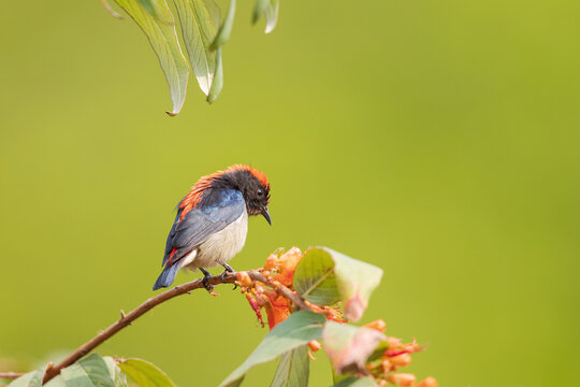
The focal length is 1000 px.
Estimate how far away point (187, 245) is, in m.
0.47
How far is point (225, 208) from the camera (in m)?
0.51
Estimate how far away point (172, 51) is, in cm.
33.9
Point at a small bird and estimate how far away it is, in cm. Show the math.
Pixel: (214, 221)
Endpoints: (156, 289), (257, 170)
Span in the image = √((257 - 156)² + (289 - 170)²) = 156 px
Real span ≈ 7.8 cm
Depth = focal length × real span / span in the image = 1000 × 7.8 / 156 = 50.0 cm
